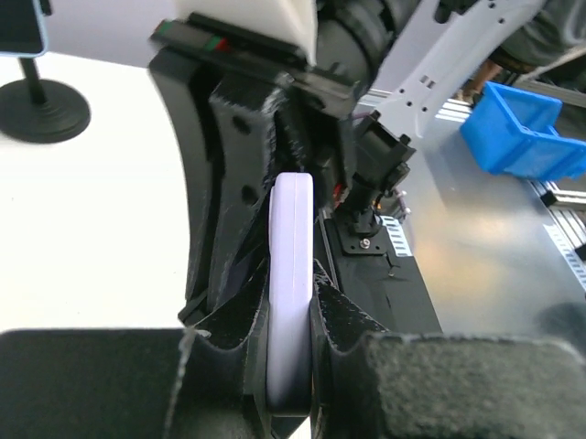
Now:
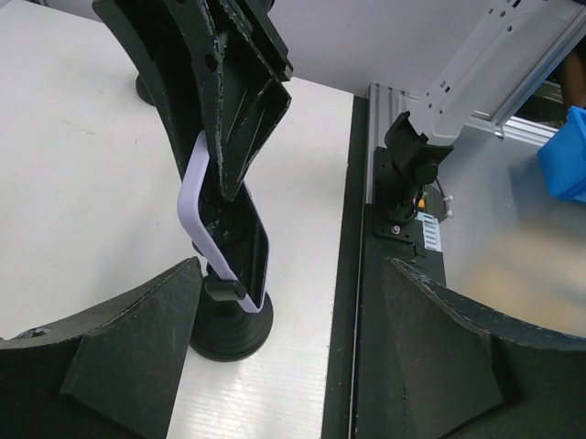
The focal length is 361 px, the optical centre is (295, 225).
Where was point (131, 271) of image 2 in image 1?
hidden
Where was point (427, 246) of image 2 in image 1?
[398, 253]
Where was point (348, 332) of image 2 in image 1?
hidden
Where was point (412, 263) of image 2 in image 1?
[390, 278]
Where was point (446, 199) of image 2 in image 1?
[399, 196]
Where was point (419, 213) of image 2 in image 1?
[381, 218]
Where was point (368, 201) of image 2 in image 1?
[326, 216]
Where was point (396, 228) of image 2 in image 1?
[366, 241]
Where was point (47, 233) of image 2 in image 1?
out of view
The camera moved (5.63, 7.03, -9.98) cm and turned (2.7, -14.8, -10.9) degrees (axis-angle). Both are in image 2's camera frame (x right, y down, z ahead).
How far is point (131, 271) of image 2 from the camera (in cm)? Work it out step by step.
Same point in image 1: hidden, so can't triangulate
Depth ≈ 44.9 cm
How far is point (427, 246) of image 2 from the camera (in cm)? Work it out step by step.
Same point in image 1: (398, 253)
Lens distortion: small
Without the rotation = (398, 253) rotated by (-2.7, 14.8, 10.9) degrees = (500, 305)
Parallax in x = 500 - 427 = 73 px
Pixels from centre = 500 - 295 = 205 px
Depth = (focal length * move right - pixels from centre * move ahead) / parallax = (361 * 5.63 - 205 * (-9.98)) / 73 = (2032.43 - (-2045.9)) / 73 = 4078.33 / 73 = 55.9 cm
